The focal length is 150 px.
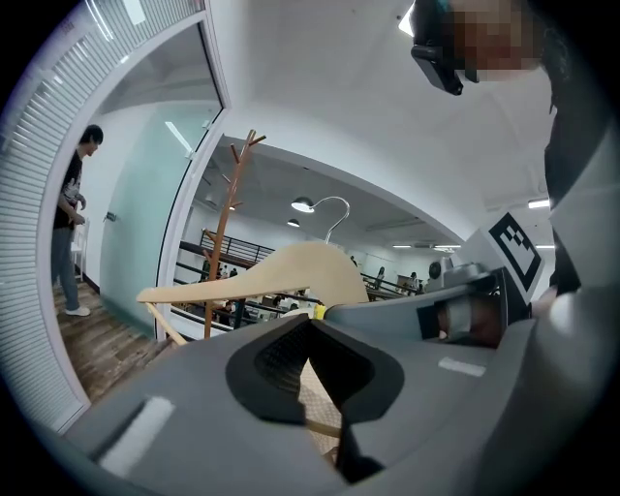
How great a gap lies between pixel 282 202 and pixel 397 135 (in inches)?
223.17

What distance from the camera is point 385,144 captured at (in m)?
1.648

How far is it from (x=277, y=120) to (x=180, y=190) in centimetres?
128.0

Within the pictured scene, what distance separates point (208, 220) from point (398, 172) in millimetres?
8011

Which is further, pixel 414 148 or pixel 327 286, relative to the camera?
pixel 414 148

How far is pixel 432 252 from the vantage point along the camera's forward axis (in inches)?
223.11

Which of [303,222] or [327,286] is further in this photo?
[303,222]

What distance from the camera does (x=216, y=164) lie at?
4.048 meters

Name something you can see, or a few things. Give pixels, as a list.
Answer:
- brown wooden coat rack (225,207)
- person (71,232)

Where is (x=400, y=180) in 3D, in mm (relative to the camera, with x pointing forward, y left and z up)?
(1672, -1202, 877)

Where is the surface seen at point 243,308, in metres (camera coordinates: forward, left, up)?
(1.344, 0.678, -0.635)

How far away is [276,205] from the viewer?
6.696 meters

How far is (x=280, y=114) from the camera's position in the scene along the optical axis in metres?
1.367

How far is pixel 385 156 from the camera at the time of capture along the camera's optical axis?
1.641 meters

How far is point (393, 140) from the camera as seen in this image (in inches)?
66.02

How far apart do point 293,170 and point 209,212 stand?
5.230 m

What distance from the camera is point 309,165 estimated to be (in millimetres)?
1530

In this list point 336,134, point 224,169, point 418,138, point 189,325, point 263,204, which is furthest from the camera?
point 263,204
